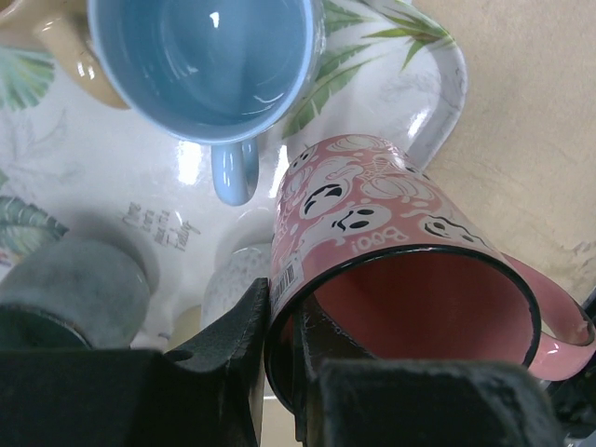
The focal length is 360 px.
**Give me the depth of the tray at pixel (410, 84). Reply in plain English.**
The camera depth at the tray at pixel (410, 84) is 23.1 centimeters.

**Give me the depth of the pink mug at pixel (372, 224). Reply in plain English.**
The camera depth at the pink mug at pixel (372, 224) is 10.5 centimeters.

**Give me the depth of point (98, 75). Reply in plain English.**
The camera depth at point (98, 75) is 16.3 centimeters.

**Give me the depth of point (65, 211). Reply in plain English.**
The camera depth at point (65, 211) is 28.2 centimeters.

**Give me the depth of point (485, 338). Reply in plain English.**
The camera depth at point (485, 338) is 13.3 centimeters.

**Give me the depth of point (207, 359). Reply in plain English.**
The camera depth at point (207, 359) is 7.1 centimeters.

**Is point (378, 315) further back in the scene than point (250, 353)? Answer yes or no.**
yes

**What's the camera's distance to point (157, 75)? Reply in plain English.**
The distance between the lens and point (157, 75) is 18.3 centimeters.

